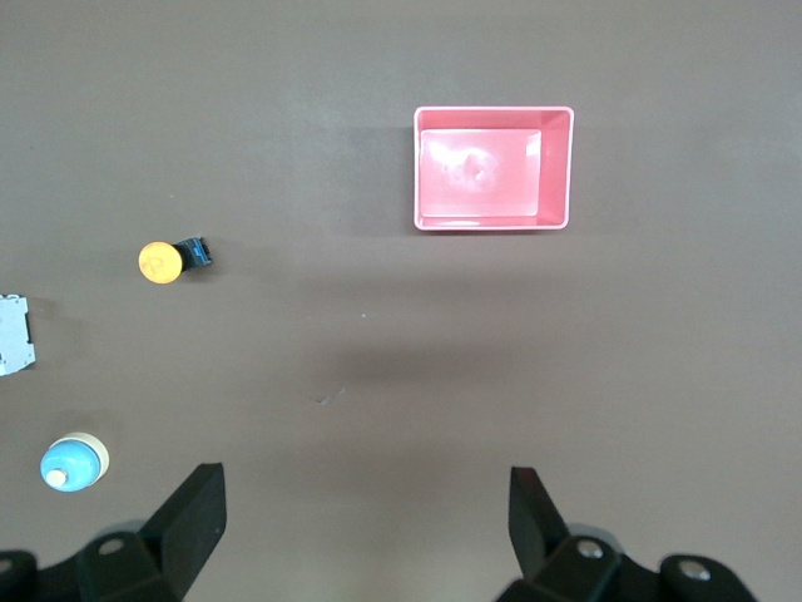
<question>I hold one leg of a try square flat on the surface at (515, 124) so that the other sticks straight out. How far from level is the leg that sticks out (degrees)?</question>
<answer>Approx. 8 degrees</answer>
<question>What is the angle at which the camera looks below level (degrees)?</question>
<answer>Approx. 79 degrees</answer>
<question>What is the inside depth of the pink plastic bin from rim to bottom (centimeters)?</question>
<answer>Approx. 6.8 centimetres</answer>
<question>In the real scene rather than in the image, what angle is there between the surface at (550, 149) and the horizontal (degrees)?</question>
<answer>Approx. 84 degrees</answer>
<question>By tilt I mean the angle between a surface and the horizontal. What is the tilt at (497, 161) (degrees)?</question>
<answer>Approx. 1 degree</answer>
